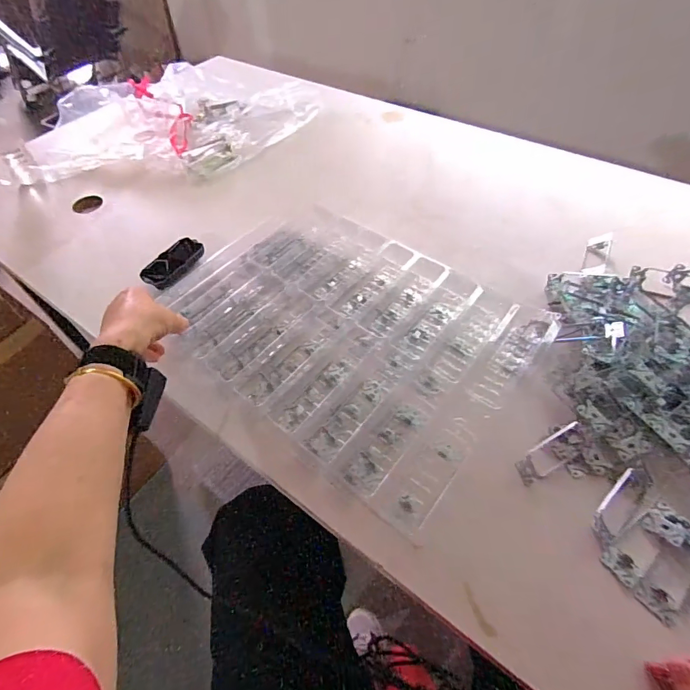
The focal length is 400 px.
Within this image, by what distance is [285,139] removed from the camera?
0.895m

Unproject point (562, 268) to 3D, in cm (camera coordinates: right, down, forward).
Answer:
(34.8, -12.6, 66.2)

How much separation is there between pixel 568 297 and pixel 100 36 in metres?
2.525

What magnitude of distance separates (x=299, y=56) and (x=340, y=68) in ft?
0.770

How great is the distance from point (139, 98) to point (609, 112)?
1580 mm

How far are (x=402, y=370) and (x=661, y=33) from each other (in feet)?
4.925

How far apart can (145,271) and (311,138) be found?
513 mm

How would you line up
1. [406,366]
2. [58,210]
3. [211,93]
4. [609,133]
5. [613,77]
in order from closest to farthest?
1. [406,366]
2. [58,210]
3. [211,93]
4. [613,77]
5. [609,133]

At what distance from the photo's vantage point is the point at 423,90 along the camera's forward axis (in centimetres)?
184.1

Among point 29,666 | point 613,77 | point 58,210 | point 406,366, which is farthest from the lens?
point 613,77

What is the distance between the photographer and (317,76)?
204.9 cm

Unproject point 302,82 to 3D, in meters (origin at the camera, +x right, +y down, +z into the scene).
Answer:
(-0.115, -0.703, 1.045)

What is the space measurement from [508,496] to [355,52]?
2.143 metres

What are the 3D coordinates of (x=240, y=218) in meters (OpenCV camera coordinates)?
(-0.199, -0.242, 0.746)

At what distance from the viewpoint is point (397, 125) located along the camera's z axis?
3.146 ft

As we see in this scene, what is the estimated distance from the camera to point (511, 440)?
1.562 ft

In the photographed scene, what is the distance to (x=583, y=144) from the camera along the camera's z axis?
164.4cm

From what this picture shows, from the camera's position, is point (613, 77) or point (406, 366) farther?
point (613, 77)

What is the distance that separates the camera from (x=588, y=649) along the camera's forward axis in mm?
387

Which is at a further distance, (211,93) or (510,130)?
(510,130)

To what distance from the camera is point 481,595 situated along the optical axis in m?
0.404

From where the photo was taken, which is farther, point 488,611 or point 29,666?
point 488,611

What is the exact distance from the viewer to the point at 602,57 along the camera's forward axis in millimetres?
1374
